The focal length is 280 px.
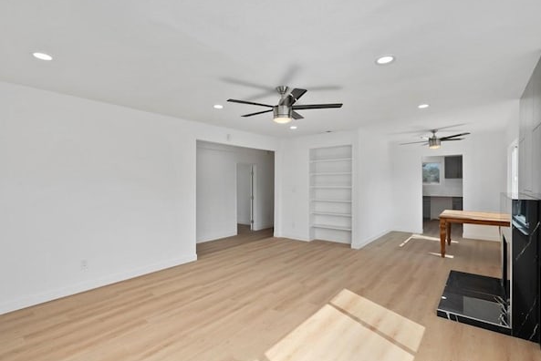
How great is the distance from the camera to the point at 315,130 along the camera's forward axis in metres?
6.12

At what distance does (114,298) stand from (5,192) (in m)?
1.74

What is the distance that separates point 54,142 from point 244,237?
4792 millimetres

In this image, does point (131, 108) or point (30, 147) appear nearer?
point (30, 147)

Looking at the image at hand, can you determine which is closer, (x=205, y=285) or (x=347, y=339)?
(x=347, y=339)

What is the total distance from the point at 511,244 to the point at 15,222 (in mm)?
5400

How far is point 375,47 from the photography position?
92.5 inches

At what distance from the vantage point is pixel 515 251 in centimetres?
275

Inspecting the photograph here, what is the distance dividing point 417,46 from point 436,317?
106 inches

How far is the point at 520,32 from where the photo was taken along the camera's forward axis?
2163mm

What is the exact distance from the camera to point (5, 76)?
2.86 meters

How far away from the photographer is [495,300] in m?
3.33

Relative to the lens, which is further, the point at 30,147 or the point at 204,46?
the point at 30,147

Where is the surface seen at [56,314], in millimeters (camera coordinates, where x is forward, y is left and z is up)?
(2975, 2385, -1486)

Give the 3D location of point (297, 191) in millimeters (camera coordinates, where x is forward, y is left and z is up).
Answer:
(6998, -684, -292)

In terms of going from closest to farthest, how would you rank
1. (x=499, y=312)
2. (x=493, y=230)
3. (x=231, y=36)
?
(x=231, y=36)
(x=499, y=312)
(x=493, y=230)

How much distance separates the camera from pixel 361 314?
3004mm

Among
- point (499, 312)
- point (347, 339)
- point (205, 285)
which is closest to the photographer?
point (347, 339)

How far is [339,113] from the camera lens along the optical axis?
15.1 ft

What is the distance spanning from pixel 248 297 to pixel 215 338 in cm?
94

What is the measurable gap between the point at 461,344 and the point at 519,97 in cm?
325

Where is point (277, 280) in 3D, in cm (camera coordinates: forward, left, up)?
(405, -10, -148)

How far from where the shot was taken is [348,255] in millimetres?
5421
